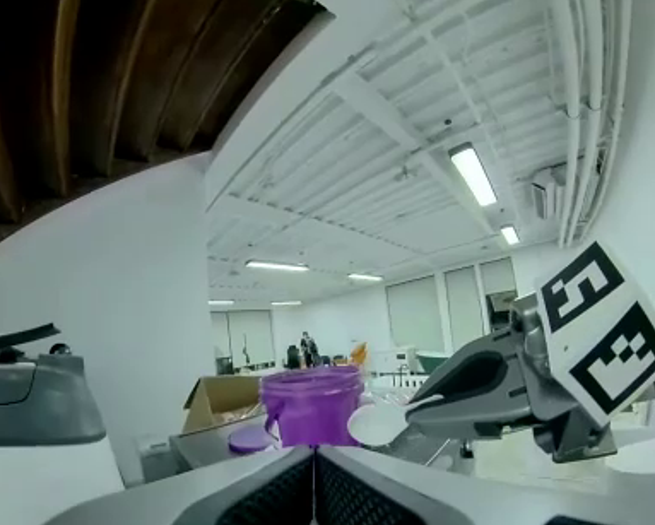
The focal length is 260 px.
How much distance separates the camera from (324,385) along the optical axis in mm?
311

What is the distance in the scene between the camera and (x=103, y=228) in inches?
48.11

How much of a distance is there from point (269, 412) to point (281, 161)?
236.3cm

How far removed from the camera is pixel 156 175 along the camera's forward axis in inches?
60.90

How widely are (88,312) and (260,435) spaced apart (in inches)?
51.04

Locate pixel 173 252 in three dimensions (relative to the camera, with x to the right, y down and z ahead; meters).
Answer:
(-1.033, -0.100, 1.595)

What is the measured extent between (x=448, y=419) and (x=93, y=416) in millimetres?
468

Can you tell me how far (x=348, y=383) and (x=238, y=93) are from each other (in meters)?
1.837

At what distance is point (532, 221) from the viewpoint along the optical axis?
4048 mm

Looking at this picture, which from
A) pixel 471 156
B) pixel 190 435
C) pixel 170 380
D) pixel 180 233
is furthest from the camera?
pixel 471 156

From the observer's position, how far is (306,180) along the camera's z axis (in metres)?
2.687

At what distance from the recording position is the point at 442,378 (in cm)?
19.6

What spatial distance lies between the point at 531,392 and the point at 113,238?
1807 mm

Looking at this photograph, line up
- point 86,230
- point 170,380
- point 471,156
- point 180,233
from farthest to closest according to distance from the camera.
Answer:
point 471,156, point 180,233, point 170,380, point 86,230

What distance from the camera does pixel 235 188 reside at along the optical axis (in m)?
2.630

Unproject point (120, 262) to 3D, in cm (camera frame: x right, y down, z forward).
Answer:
(-121.6, -4.8, 128.1)

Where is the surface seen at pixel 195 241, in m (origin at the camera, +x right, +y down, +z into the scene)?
(-0.947, -0.174, 1.760)

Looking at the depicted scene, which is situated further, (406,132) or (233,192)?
(233,192)

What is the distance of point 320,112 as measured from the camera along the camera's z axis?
73.83 inches

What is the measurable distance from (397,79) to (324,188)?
1411mm

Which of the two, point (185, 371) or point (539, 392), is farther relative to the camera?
point (185, 371)

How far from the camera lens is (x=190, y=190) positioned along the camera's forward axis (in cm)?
177.3

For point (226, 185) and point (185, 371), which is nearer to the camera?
point (185, 371)
